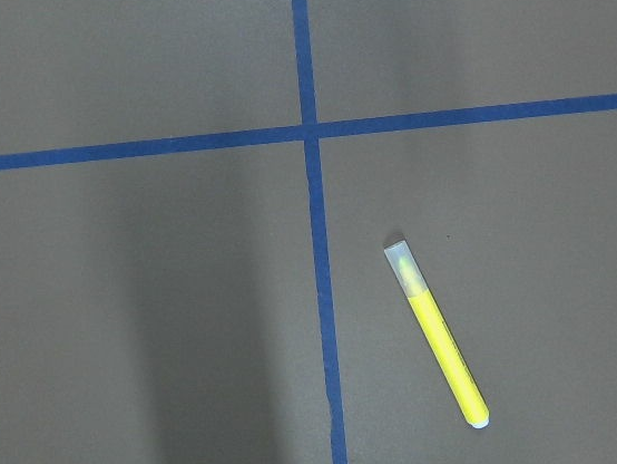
Check: point (342,351) nearer than 9 inches to camera? Write 1 for yes and 0 for no.
Answer: 0
Find the depth of point (303,20). A rough figure will do.
Answer: The camera is 13 inches from point (303,20).
Compute the depth of point (442,334) in camera coordinates. A rough figure will do.
Answer: Somewhere near 13 inches.
does point (360,135) sit further than 20 inches away from the lens
Write 1 for yes and 0 for no.
Answer: 0
